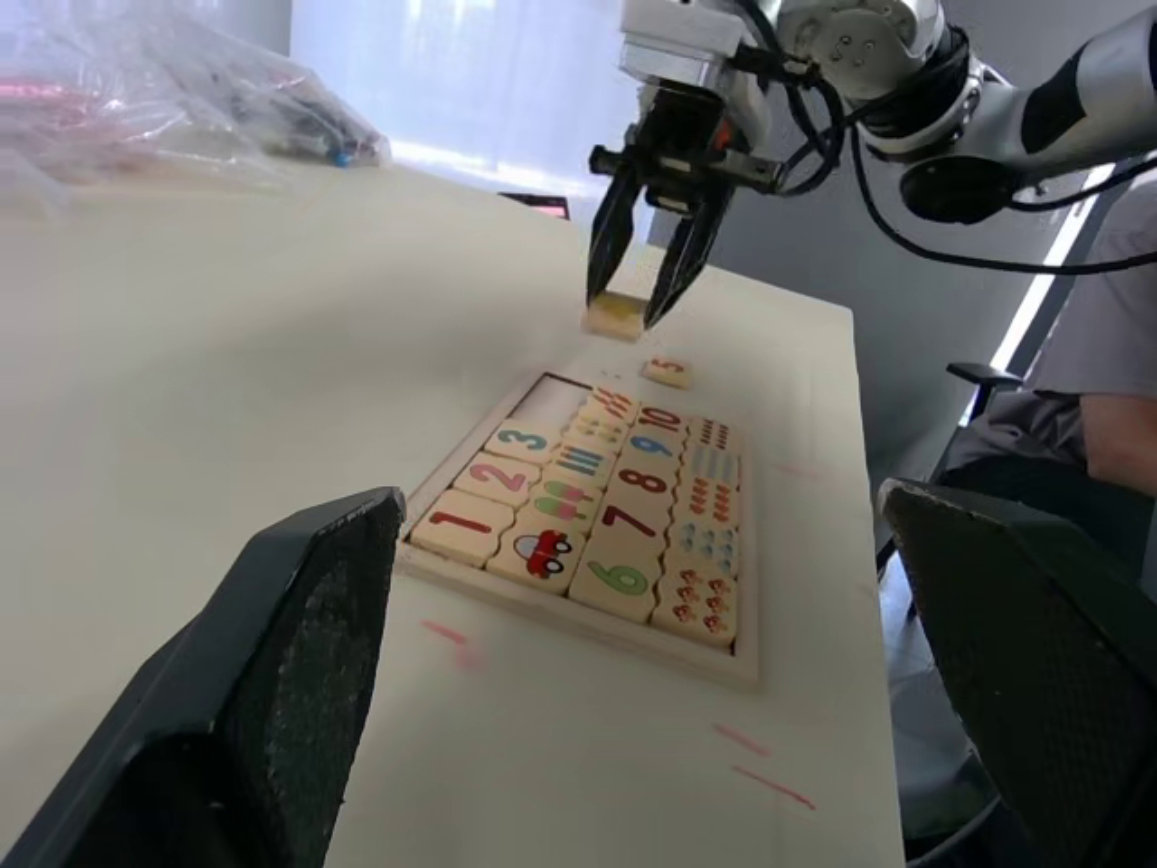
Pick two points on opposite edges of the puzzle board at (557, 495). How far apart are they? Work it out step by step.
Real span: about 12.9 cm
Endpoints: (449, 459), (754, 562)
Span in the image = sqrt((754 - 449)^2 + (562 - 459)^2) = 322 px
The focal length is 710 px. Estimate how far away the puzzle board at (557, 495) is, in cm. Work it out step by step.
Depth = focal length * real span / span in the image = 710 * 12.9 / 322 = 28.4 cm
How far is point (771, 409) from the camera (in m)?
0.46
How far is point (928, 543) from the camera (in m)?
0.09
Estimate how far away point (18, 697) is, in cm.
15.4
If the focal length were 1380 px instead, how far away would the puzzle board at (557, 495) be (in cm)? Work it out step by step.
Depth = focal length * real span / span in the image = 1380 * 12.9 / 322 = 55.3 cm
